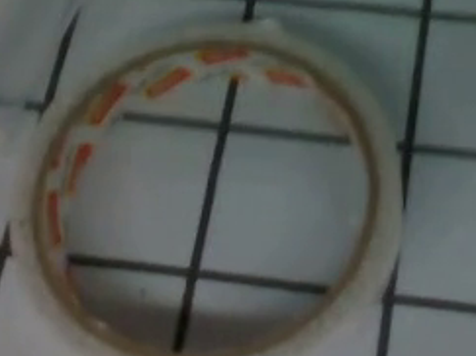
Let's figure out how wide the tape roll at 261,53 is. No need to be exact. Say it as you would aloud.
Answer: ten centimetres
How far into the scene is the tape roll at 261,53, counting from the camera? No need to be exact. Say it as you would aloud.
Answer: thirty-one centimetres
